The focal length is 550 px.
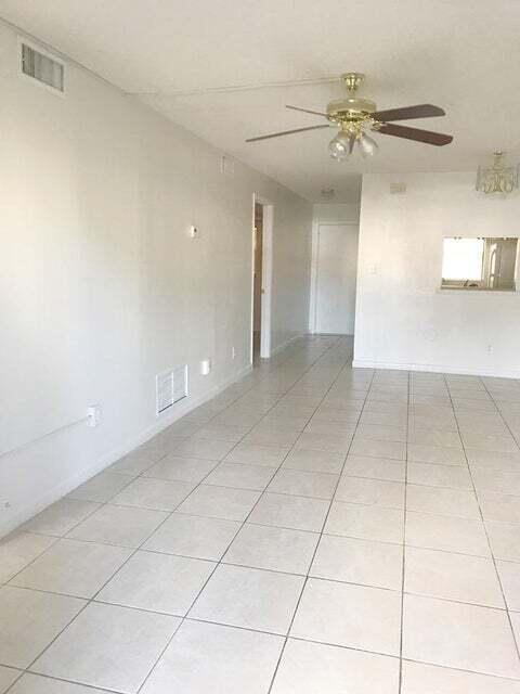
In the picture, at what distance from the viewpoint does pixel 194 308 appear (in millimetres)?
4793

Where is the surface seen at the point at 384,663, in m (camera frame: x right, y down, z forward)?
(0.41, 1.05, 1.82)

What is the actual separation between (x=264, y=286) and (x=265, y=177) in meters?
1.43

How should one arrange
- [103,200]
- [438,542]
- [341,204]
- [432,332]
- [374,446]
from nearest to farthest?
[438,542]
[103,200]
[374,446]
[432,332]
[341,204]

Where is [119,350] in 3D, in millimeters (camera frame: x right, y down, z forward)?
(-923, 25, 3605)

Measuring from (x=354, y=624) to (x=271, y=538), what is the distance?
69 centimetres

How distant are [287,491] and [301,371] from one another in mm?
3487

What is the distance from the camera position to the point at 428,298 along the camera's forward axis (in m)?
6.60

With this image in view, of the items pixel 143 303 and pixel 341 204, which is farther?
pixel 341 204

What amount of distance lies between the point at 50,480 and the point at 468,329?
5126 mm

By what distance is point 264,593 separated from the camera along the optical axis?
220cm

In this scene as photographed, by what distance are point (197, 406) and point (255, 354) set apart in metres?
2.76

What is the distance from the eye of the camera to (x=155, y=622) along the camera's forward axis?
2.01 m

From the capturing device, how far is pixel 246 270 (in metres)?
6.20

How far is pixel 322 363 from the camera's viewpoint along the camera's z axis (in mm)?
7109

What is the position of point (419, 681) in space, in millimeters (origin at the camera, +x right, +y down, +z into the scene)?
(508, 1063, 1744)

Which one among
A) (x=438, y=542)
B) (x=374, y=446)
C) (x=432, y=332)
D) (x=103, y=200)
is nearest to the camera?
(x=438, y=542)

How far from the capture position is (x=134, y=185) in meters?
3.65

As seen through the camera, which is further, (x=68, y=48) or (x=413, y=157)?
(x=413, y=157)

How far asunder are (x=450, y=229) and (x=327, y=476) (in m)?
4.10

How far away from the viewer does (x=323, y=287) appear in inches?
378

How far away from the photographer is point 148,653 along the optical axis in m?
1.85

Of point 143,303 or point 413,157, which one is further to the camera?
point 413,157
